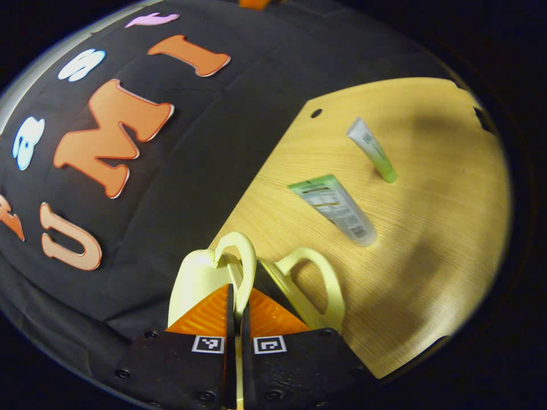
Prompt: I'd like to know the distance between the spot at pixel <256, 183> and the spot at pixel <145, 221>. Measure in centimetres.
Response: roughly 42.5cm

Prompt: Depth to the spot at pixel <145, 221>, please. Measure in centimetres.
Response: roughly 50.4cm

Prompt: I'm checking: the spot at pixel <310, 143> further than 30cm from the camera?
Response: yes

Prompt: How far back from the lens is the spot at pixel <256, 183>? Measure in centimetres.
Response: roughly 63.9cm

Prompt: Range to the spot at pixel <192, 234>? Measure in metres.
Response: roughly 0.609m

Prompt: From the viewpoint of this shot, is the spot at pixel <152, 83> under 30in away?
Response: yes

